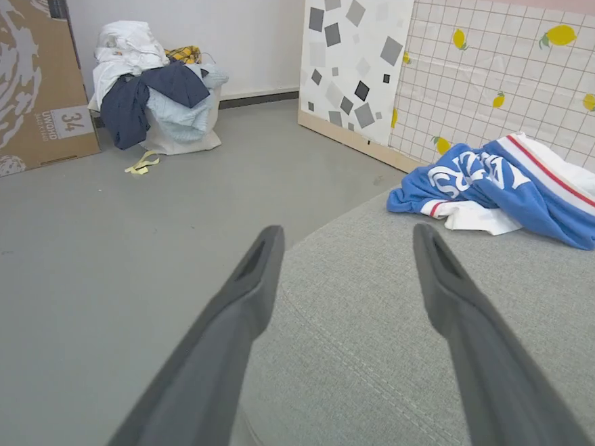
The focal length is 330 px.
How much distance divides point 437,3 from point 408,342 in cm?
110.5

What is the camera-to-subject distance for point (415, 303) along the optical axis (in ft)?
0.922

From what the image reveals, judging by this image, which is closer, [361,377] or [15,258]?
[361,377]

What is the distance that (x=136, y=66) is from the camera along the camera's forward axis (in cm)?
110.2

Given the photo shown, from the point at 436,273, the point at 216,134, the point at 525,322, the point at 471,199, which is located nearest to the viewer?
the point at 436,273

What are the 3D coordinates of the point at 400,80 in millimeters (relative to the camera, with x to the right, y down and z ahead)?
(376, -526, 1149)

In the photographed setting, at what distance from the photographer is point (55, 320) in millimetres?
731

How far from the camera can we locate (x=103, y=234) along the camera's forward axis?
960 millimetres

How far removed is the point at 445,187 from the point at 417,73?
90.6cm

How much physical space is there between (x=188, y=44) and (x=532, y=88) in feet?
4.613

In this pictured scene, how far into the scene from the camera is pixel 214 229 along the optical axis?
98.7cm

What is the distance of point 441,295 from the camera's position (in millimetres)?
78

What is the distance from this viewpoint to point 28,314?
740mm

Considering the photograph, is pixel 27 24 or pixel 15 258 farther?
pixel 27 24

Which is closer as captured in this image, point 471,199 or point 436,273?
point 436,273

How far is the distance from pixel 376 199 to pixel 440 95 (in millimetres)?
829

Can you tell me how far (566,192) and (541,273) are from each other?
0.101 m

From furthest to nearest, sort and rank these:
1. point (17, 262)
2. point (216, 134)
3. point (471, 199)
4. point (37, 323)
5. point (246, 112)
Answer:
point (246, 112)
point (216, 134)
point (17, 262)
point (37, 323)
point (471, 199)

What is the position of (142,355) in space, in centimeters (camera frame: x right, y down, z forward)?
(-29.6, 25.5, 66.8)

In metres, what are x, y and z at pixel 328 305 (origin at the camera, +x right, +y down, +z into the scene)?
(0.028, 0.074, 0.296)

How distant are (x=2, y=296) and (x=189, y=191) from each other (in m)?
0.544

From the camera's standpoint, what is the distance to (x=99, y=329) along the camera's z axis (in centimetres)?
71.4

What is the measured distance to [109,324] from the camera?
28.52 inches
